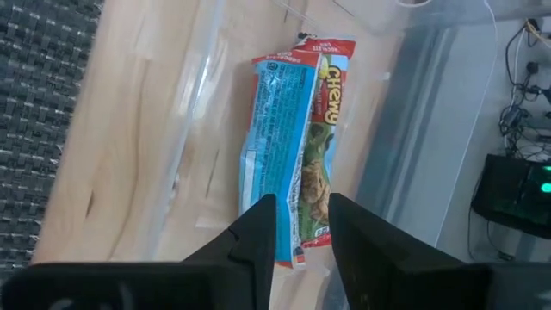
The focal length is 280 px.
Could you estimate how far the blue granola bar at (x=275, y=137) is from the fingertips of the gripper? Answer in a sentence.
The gap between the jaw tips and the blue granola bar at (x=275, y=137) is about 2.0 inches.
